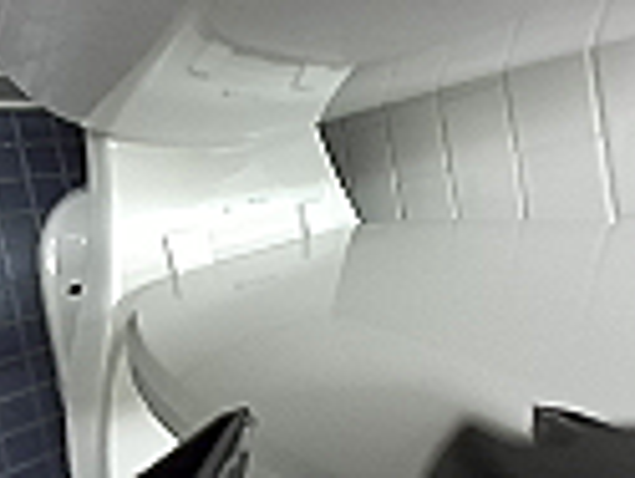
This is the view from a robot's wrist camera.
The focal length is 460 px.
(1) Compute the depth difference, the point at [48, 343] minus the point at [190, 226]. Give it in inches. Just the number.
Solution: 11.5
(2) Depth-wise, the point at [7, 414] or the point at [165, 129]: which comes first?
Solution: point at [165, 129]
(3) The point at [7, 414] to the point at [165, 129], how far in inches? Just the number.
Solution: 22.0
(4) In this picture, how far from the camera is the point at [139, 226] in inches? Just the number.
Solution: 14.6
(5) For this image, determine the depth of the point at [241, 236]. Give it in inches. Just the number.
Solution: 16.7
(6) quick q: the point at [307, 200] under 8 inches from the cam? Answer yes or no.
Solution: no
